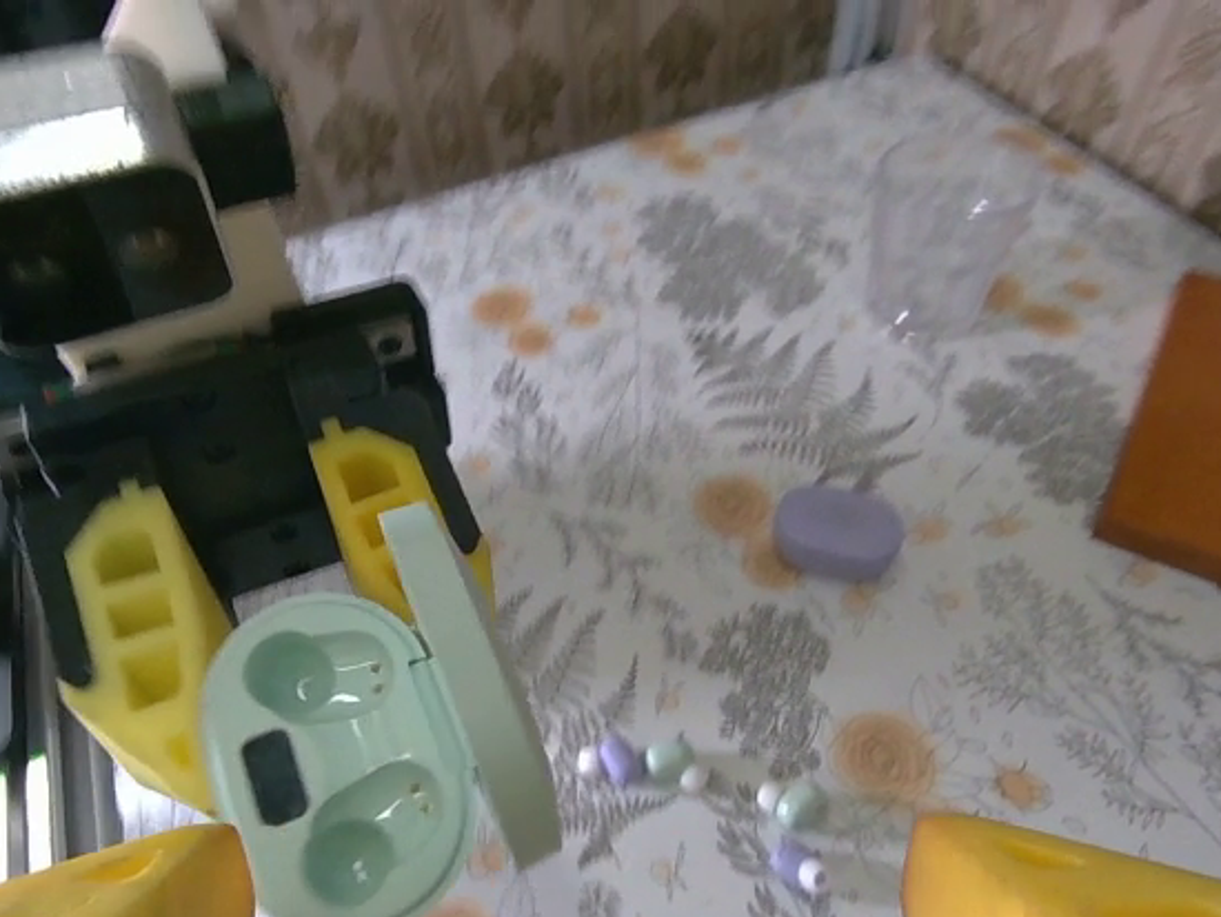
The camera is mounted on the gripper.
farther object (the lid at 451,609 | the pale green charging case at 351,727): pale green charging case
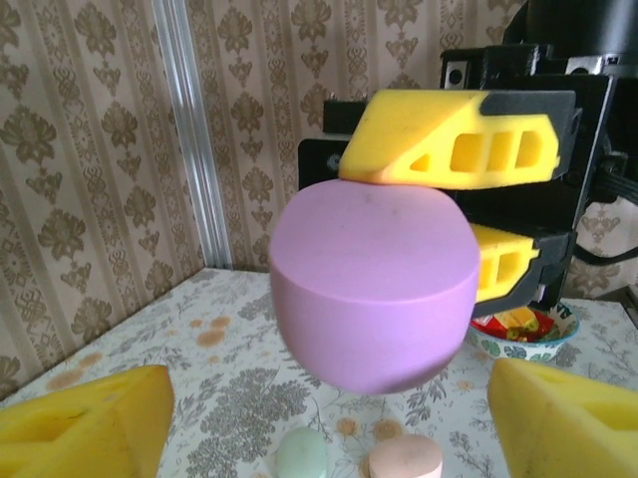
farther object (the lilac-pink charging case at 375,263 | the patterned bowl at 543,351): patterned bowl
